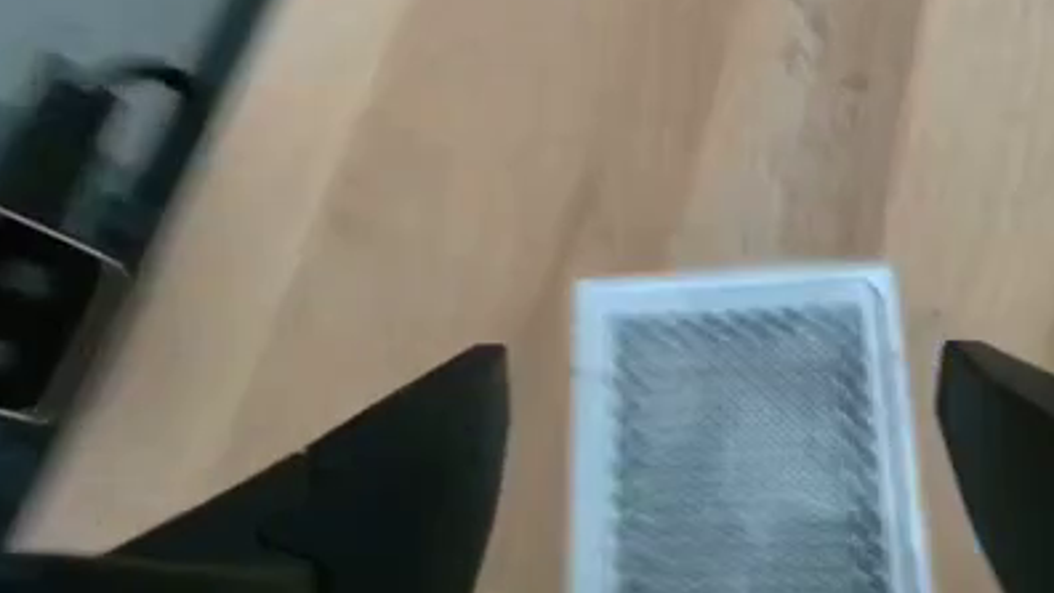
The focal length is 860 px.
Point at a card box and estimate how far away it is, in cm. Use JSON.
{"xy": [757, 440], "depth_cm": 16.5}
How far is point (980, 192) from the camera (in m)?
0.194
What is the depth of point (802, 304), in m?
0.173
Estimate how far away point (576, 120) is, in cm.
22.1
